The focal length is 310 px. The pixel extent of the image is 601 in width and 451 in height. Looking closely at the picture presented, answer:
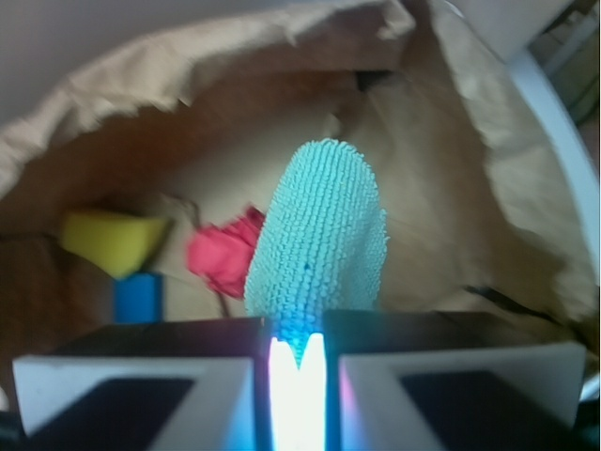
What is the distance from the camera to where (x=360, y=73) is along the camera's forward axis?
8.38 inches

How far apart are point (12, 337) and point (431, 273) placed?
0.266 m

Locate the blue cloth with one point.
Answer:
(319, 235)

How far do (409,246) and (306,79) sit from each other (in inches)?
5.36

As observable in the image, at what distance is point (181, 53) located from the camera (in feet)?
0.377

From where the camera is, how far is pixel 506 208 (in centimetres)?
11.0

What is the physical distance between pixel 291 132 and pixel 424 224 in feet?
0.380

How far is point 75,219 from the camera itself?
0.201 metres

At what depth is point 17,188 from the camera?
0.407 feet

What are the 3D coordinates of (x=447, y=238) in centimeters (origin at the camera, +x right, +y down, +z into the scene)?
(11.2, 0.6, 21.1)

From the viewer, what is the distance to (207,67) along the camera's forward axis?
0.117 metres

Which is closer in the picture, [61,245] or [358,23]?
[358,23]

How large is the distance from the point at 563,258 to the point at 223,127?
20.2 centimetres

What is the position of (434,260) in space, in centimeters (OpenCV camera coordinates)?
(10.3, 2.1, 21.2)

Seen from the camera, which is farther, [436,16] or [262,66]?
[262,66]

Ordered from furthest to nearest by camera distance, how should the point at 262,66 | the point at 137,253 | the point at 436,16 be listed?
the point at 137,253 > the point at 262,66 > the point at 436,16

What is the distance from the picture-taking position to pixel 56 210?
0.623 feet

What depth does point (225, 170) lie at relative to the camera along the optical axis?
23.1cm
